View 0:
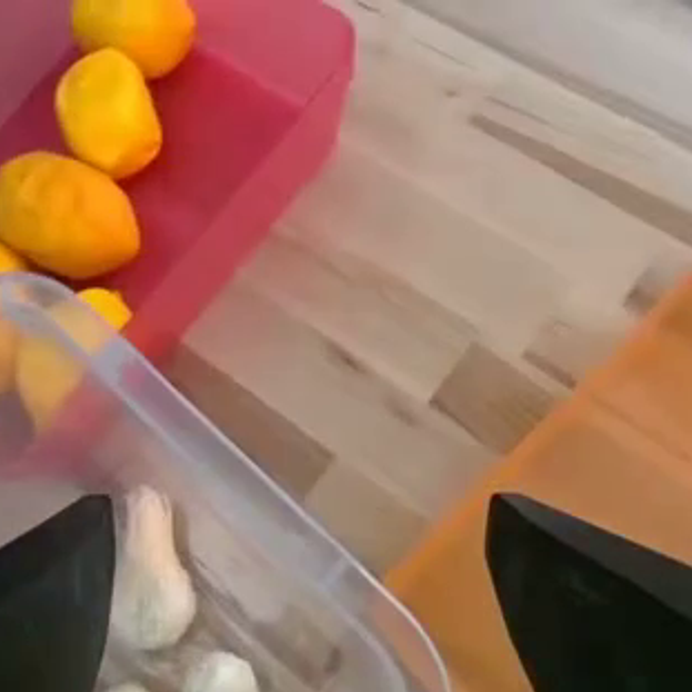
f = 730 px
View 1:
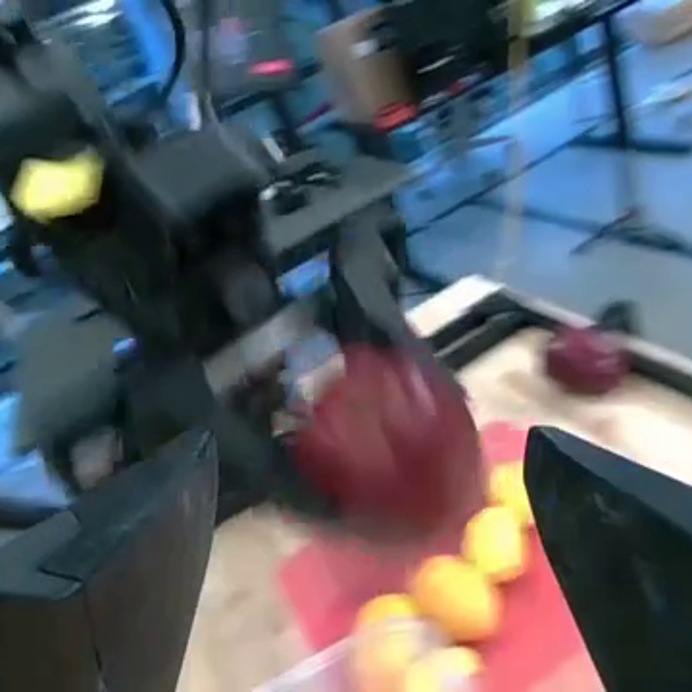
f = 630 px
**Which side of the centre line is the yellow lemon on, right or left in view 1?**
right

